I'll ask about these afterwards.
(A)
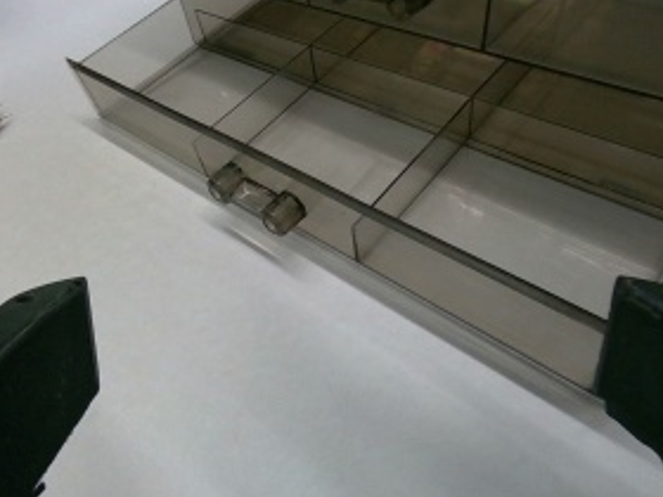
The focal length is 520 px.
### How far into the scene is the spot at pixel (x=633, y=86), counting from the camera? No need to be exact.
~0.14 metres

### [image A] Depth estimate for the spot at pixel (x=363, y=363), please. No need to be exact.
~0.14 metres

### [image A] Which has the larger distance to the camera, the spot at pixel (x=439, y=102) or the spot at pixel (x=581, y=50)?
the spot at pixel (x=439, y=102)

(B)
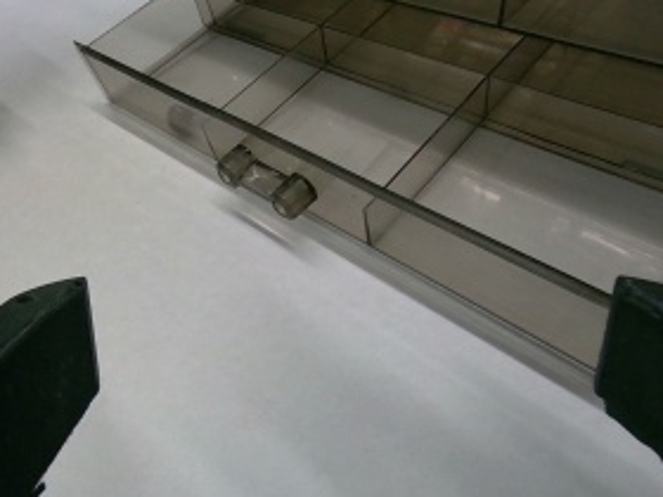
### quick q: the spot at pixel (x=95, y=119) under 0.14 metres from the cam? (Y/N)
N

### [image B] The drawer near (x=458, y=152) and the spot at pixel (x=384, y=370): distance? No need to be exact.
~0.08 metres

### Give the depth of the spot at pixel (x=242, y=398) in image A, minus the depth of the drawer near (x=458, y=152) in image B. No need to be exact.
-0.04 metres

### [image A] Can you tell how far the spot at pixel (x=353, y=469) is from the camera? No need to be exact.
~0.12 metres

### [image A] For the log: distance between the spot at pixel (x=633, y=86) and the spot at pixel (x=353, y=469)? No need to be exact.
~0.12 metres

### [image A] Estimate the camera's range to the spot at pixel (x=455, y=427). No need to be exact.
~0.13 metres

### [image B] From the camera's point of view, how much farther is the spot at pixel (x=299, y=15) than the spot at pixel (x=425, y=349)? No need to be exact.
~0.07 metres

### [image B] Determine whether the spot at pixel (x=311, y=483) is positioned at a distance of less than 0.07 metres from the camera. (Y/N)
N

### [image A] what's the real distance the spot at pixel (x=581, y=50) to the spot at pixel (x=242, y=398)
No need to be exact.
~0.13 metres

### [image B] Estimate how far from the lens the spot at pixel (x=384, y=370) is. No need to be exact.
~0.13 metres

